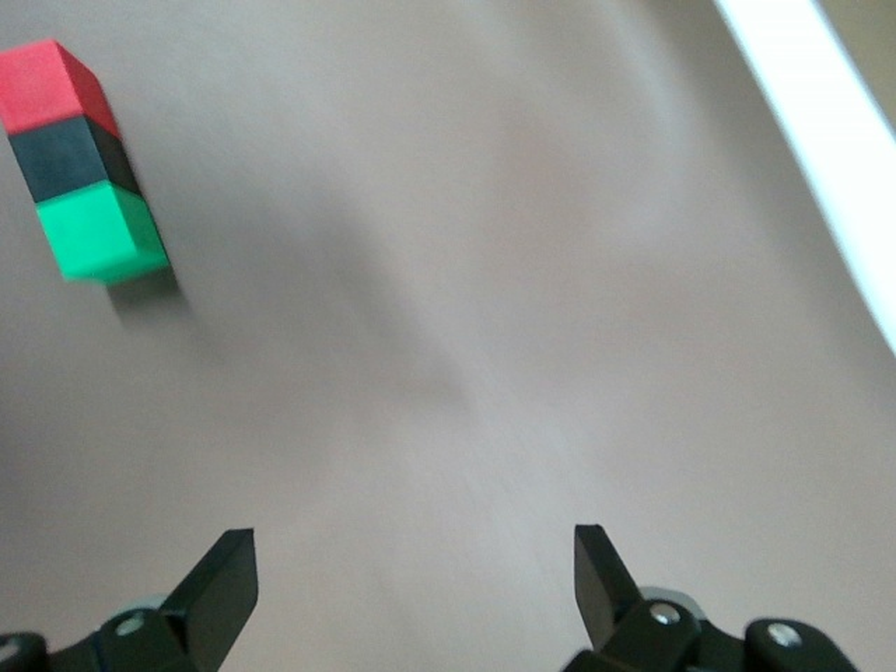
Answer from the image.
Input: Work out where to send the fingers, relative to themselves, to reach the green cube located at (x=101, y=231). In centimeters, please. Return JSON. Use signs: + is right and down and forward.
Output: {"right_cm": -14.1, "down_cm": -9.7, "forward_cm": 8.3}
